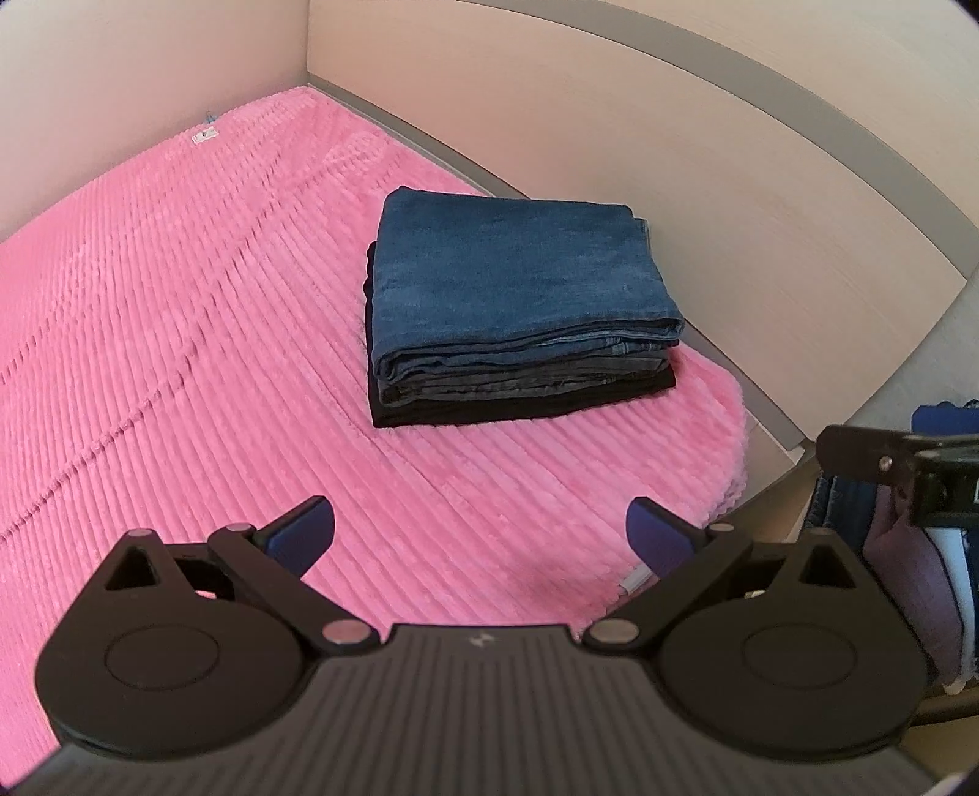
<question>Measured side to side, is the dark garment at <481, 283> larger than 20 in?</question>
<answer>no</answer>
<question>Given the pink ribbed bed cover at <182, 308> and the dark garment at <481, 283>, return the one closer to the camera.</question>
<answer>the dark garment</answer>
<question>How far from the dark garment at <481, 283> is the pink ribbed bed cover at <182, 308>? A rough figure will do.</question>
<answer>17 in</answer>
